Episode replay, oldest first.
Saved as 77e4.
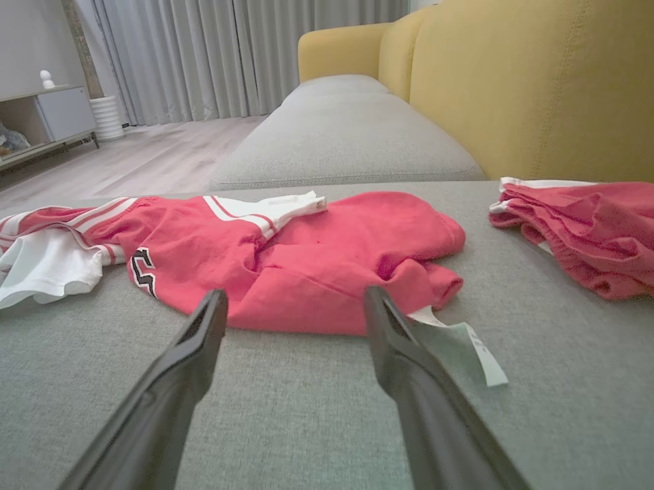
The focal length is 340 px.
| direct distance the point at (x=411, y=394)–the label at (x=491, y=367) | 144mm |
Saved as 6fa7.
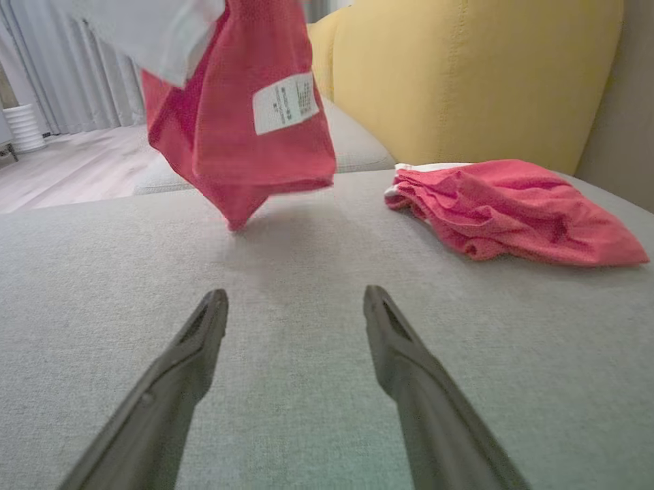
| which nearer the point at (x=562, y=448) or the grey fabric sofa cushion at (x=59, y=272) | The point at (x=562, y=448) |
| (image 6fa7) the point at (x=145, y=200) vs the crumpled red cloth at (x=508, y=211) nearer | The crumpled red cloth at (x=508, y=211) |
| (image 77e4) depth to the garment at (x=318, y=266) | 211mm |
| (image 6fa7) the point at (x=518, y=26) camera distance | 556mm |
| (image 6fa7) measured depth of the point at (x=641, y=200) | 598mm |
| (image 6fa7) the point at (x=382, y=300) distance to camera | 101mm |
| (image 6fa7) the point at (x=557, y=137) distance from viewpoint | 653mm |
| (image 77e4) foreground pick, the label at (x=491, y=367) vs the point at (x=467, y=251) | The label at (x=491, y=367) |
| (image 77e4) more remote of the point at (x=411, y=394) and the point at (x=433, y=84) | The point at (x=433, y=84) |
